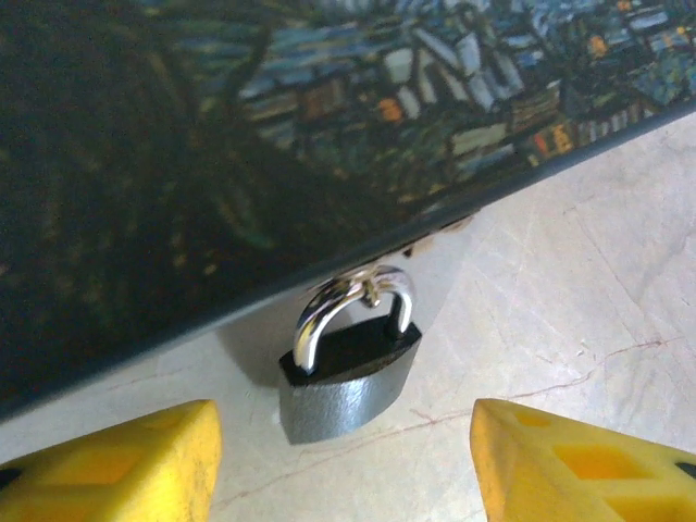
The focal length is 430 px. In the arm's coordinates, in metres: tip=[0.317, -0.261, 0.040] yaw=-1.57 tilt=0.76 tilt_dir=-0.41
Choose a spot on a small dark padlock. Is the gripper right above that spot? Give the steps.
Small dark padlock: at (348, 370)
Where the gripper would land: (345, 424)
Offset right in the image ≈ -0.002 m
Offset up in the image ≈ 0.012 m
Image right, in the arm's axes = (cos(yaw), sin(yaw)) = (cos(-1.57), sin(-1.57)) = (0.001, -1.000)
Image up, in the arm's axes = (-sin(yaw), cos(yaw)) = (1.000, 0.001)
Move = offset right × image right + offset up × image up = -0.002 × (0.001, -1.000) + 0.012 × (1.000, 0.001) = (0.012, 0.002) m
Target = tip + move = (0.317, -0.261) + (0.012, 0.002) = (0.329, -0.259) m
Length of the move = √(0.012² + 0.002²) = 0.012 m
Lined up (within 0.02 m)? 0.012 < 0.02, so yes
